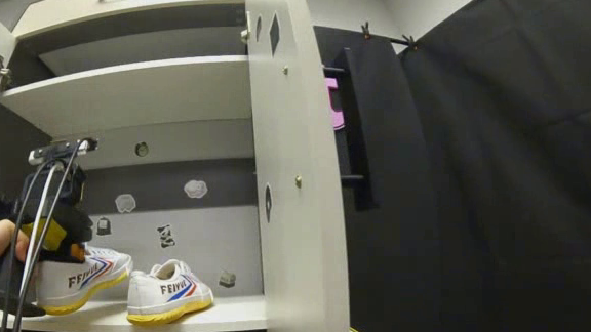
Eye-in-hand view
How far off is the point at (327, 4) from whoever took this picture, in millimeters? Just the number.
1897
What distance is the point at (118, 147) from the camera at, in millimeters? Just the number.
693
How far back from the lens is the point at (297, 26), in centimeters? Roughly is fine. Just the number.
22
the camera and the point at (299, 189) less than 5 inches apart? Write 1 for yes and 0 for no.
0
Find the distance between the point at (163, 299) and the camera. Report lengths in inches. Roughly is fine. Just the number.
14
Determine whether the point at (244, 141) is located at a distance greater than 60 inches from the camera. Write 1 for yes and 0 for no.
0
